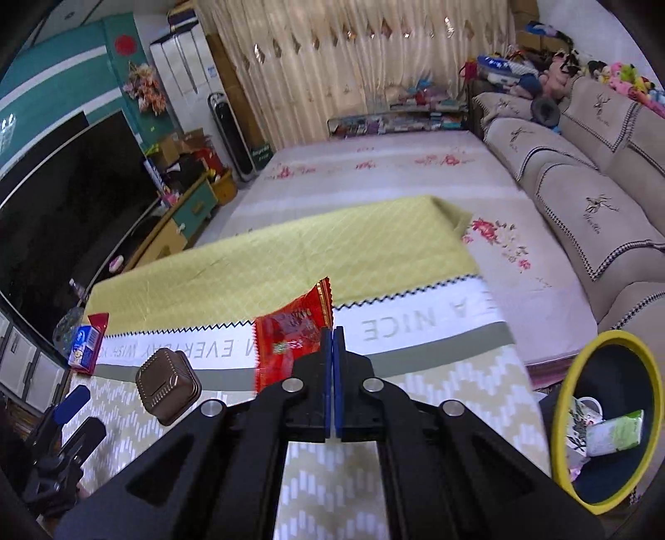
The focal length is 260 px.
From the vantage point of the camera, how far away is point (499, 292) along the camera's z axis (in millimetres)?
753

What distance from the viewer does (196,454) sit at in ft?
0.15

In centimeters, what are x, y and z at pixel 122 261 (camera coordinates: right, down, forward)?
(-125.7, -6.1, 116.1)

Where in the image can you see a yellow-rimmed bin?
[609, 420]

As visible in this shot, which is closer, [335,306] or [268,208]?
[335,306]

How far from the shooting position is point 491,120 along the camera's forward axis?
4.257 feet

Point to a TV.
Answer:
[62,216]

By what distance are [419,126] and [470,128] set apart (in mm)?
462

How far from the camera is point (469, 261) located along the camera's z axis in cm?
23.2

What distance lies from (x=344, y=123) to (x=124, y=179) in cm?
196.3

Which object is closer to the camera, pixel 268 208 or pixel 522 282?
pixel 522 282

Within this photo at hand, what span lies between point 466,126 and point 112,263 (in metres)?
2.88

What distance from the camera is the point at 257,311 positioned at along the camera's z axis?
25.7 centimetres

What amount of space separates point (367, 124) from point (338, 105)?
466 mm

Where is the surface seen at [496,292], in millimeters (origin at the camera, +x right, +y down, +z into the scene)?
(577, 71, 760)

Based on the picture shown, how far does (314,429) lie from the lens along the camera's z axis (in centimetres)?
6.3

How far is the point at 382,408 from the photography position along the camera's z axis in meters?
0.07

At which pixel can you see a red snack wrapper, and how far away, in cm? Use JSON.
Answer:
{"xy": [291, 337], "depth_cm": 18.8}

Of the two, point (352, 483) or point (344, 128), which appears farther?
point (344, 128)

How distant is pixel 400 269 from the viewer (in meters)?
0.24
